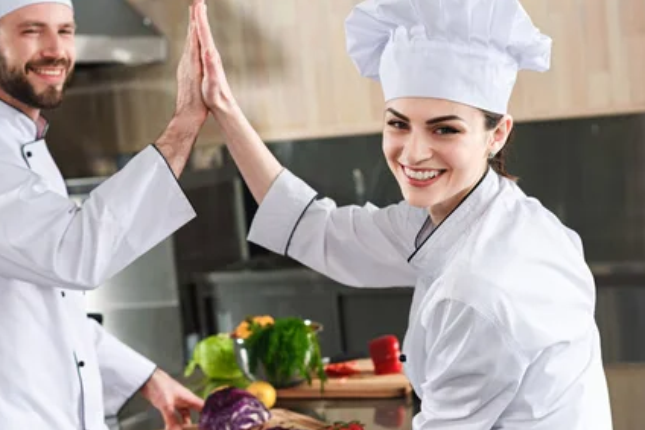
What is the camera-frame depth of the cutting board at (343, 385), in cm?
241.2
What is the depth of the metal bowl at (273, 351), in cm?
245.3
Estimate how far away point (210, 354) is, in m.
2.580
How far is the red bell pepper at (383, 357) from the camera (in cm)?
248.4
